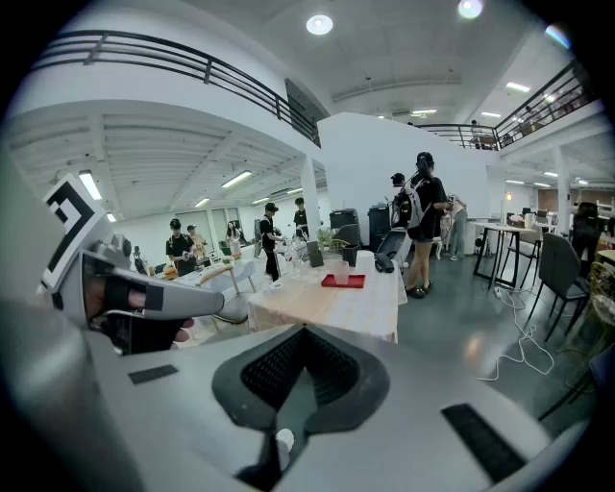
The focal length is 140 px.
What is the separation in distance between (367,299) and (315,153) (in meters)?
3.763

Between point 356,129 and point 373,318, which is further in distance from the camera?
point 356,129

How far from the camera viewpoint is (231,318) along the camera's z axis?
0.905 meters

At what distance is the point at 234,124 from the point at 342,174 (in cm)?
266.1

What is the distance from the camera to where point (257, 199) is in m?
4.981

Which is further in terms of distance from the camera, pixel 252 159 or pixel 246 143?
pixel 252 159

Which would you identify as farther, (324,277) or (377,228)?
(377,228)

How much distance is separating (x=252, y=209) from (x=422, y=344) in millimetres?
5539

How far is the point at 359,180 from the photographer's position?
124.30 inches

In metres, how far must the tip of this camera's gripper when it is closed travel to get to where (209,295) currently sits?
0.085

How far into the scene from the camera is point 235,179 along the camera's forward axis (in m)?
3.074

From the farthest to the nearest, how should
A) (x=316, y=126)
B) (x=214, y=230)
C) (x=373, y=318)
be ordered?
(x=214, y=230), (x=316, y=126), (x=373, y=318)

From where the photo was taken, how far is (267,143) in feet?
6.879

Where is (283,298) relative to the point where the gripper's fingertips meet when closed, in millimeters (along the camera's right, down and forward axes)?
(-99, 159, 512)

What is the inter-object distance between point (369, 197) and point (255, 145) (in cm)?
270.6

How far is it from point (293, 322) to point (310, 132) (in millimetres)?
4471

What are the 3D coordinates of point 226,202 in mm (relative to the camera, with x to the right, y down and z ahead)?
(-2926, -1732, 4664)

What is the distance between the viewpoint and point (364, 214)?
326.5 cm

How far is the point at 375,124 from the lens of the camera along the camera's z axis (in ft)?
8.615

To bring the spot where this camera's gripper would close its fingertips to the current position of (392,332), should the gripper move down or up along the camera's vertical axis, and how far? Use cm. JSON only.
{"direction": "down", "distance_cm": 16.9}

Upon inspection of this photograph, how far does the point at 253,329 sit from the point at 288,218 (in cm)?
482.4

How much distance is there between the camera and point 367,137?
2.806 m

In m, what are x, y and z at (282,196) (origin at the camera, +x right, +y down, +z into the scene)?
(-0.889, -1.931, 4.960)

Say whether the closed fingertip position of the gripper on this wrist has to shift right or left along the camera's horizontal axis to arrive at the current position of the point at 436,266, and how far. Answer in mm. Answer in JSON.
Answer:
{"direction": "right", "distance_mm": 2196}

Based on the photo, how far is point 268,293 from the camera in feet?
2.176

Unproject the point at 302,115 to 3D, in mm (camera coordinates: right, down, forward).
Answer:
(-145, -3465, 2931)

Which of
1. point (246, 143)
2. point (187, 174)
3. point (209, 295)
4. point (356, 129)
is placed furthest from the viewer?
point (356, 129)
